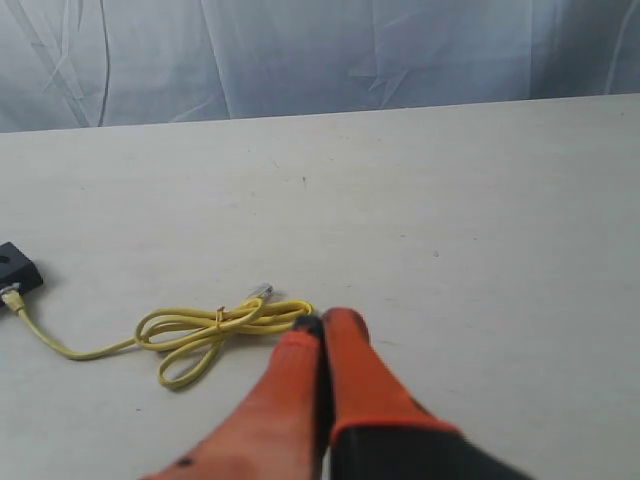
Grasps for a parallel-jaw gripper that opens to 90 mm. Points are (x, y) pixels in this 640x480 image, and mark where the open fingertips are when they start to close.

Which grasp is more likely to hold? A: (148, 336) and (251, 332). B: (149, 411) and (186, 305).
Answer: B

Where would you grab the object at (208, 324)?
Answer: [[193, 371], [235, 301]]

